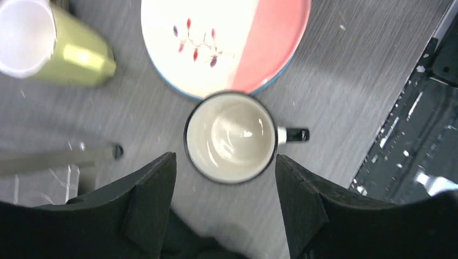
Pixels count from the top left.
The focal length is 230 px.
Query: distance gripper fingertips→the plate at pixel (221, 43)?
Result: Around 0.186 m, I'd say.
Query: How far forward until the jaws are level with the mug at pixel (234, 137)?
Result: Around 0.071 m to go.
Query: Compute the lateral displacement of the mug at pixel (234, 137) from the center of the fingertips.
Result: Roughly 0.009 m right.
